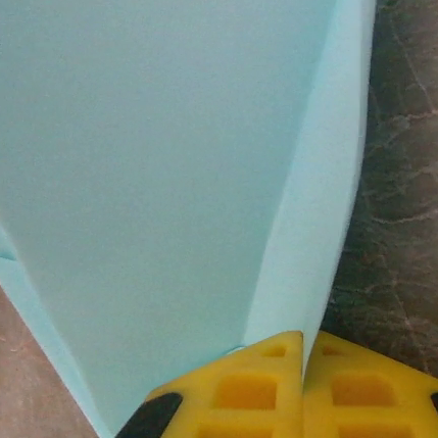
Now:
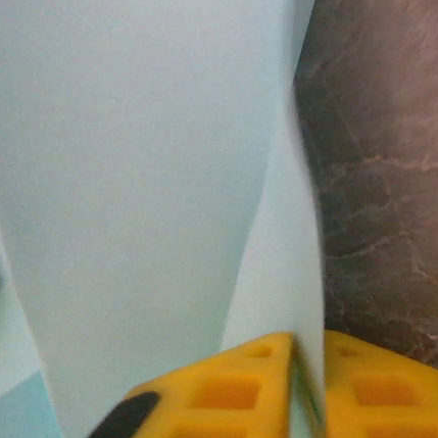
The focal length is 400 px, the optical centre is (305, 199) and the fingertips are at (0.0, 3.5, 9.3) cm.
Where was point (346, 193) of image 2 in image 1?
[408, 149]
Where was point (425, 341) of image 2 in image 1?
out of view
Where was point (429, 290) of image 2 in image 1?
out of view
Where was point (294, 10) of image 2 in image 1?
out of view
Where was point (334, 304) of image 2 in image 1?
[385, 274]
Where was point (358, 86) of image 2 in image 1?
[432, 24]
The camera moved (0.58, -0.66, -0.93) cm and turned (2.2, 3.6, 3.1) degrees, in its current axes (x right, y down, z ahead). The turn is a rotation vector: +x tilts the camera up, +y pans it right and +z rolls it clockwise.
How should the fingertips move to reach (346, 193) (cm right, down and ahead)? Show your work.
Same point in image 1: (408, 149)
Lens distortion: small
With the camera's turn undone = (408, 149) rotated by (-2.2, -3.6, -3.1) degrees = (379, 160)
Shift in x = 379 - 346 = 33 px
Pixels from centre = 379 - 305 = 74 px
Depth = (focal length * move right - pixels from centre * move ahead) / shift = (400 * 0.58 - 74 * (-0.93)) / 33 = (232 - (-68.82)) / 33 = 300.82 / 33 = 9.1 cm
Right of the camera = (x - centre x) * depth / focal length = (346 - 305) * 9.1 / 400 = 0.9 cm
Down from the camera = (y - centre y) * depth / focal length = (193 - 199) * 9.1 / 400 = -0.1 cm
From the fingertips = (right, down, depth) - fingertips = (0.9, -0.1, 9.1) - (0.0, 3.5, 9.3) = (0.9, -3.6, -0.2) cm
Between the fingers? no
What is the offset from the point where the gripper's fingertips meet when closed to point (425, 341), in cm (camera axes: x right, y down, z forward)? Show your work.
Same point in image 1: out of view, so can't triangulate
Estimated depth ~ 8.3 cm
Right of the camera = (x - centre x) * depth / focal length = (425 - 305) * 8.3 / 400 = 2.5 cm
Down from the camera = (y - centre y) * depth / focal length = (341 - 199) * 8.3 / 400 = 2.9 cm
From the fingertips = (right, down, depth) - fingertips = (2.5, 2.9, 8.3) - (0.0, 3.5, 9.3) = (2.5, -0.6, -1.0) cm
Between the fingers? maybe
